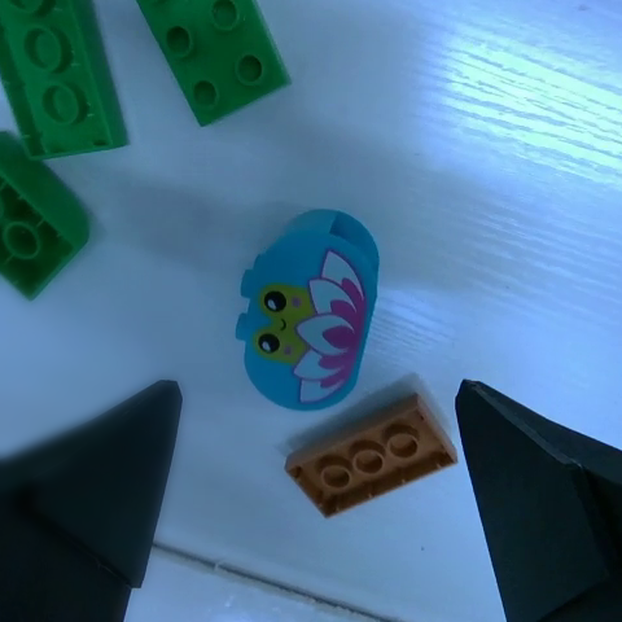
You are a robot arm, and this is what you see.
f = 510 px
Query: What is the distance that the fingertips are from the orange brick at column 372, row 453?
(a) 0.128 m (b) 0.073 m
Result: b
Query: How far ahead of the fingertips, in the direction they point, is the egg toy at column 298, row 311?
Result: 0.025 m
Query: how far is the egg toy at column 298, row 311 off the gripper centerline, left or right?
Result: Left 0.006 m
